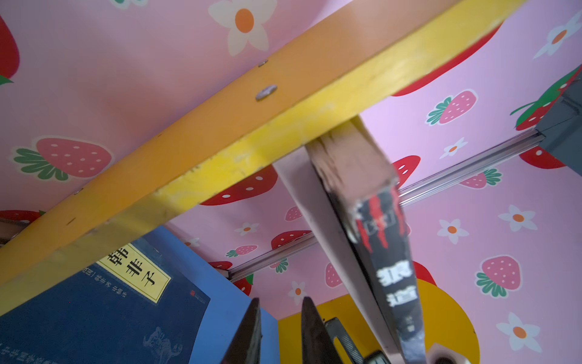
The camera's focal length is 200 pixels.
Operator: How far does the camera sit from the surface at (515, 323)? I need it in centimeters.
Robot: Roughly 41.9 centimeters
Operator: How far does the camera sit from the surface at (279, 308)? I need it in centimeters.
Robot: Roughly 62.9 centimeters
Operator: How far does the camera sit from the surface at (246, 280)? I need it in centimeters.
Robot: Roughly 71.6 centimeters
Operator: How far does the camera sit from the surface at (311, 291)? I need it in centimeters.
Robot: Roughly 61.0 centimeters
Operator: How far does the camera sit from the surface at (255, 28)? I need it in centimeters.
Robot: Roughly 20.9 centimeters
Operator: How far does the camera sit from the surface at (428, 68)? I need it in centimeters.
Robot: Roughly 5.8 centimeters
